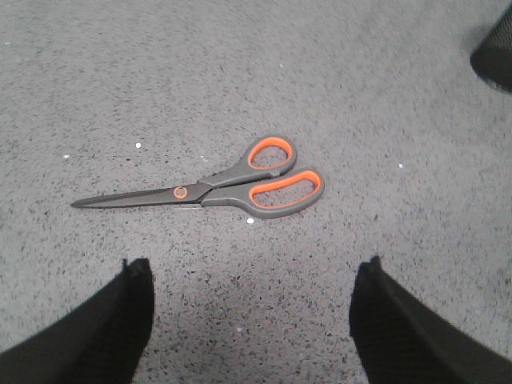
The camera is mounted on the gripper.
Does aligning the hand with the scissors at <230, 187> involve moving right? no
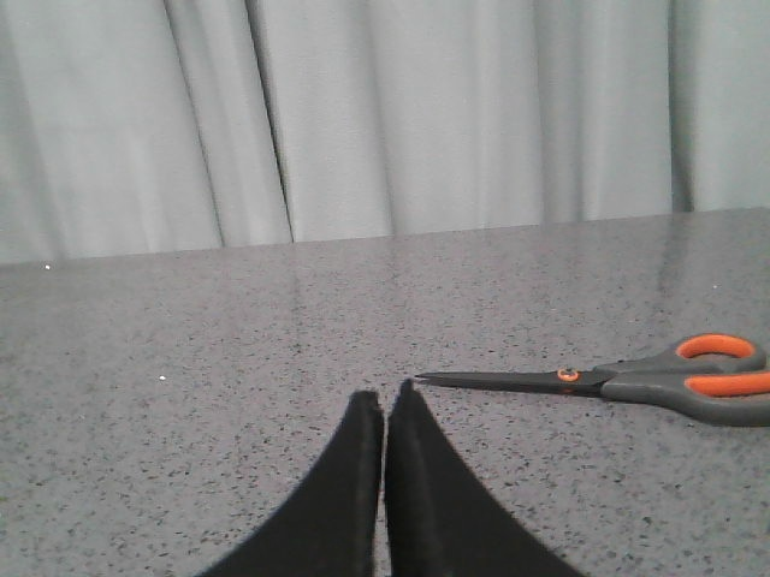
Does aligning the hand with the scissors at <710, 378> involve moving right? yes
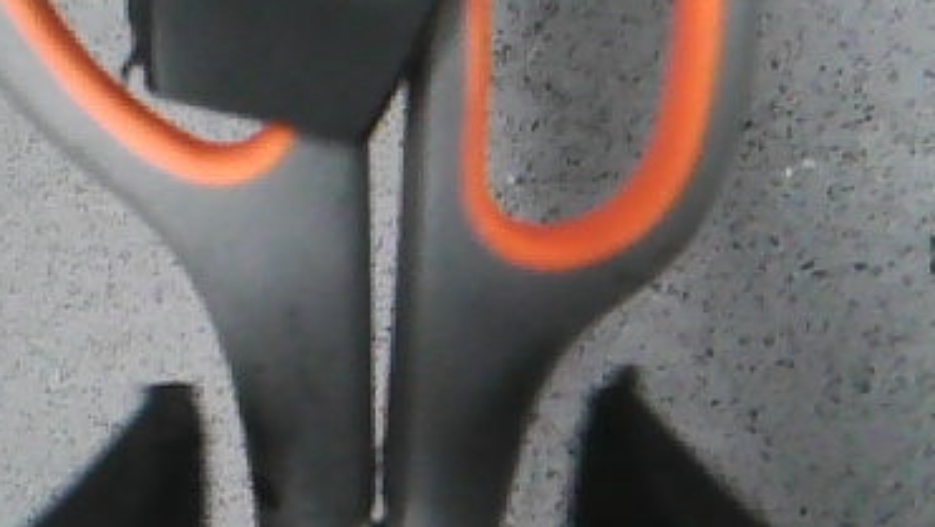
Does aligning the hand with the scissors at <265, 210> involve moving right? no
